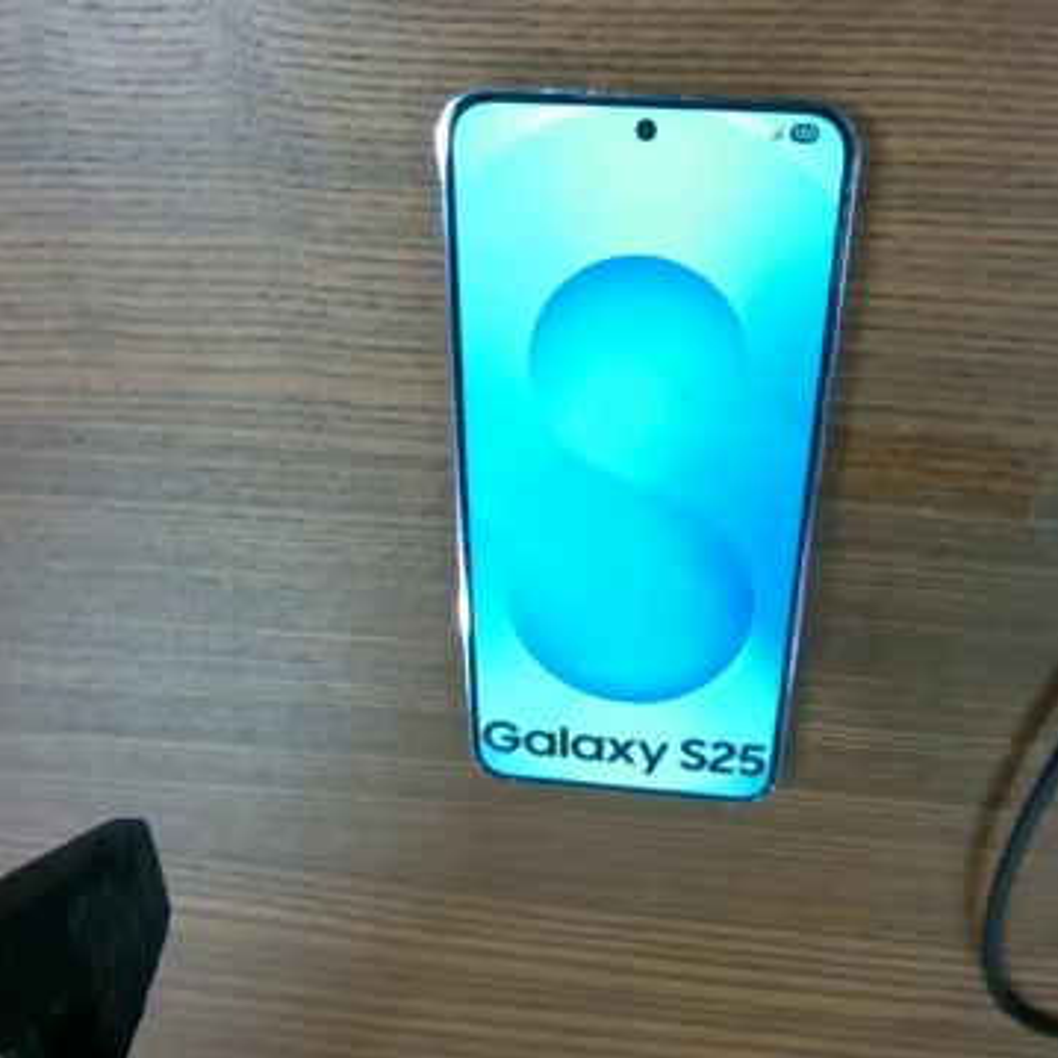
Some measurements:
Give an estimate of the overall length of the phone. (Unit: m) Just the number. Answer: 0.143
